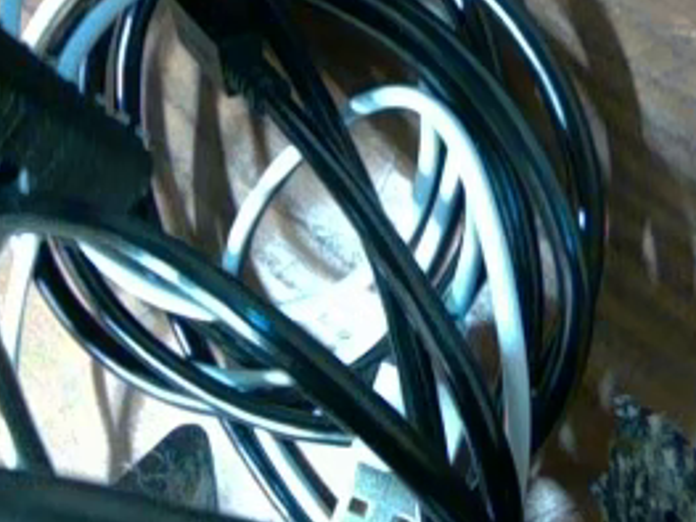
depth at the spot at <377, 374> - 12 centimeters
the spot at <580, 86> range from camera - 11 centimeters
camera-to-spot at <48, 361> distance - 17 centimeters
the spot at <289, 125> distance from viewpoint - 12 centimeters
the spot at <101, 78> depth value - 13 centimeters
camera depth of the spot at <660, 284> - 11 centimeters
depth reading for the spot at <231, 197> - 15 centimeters
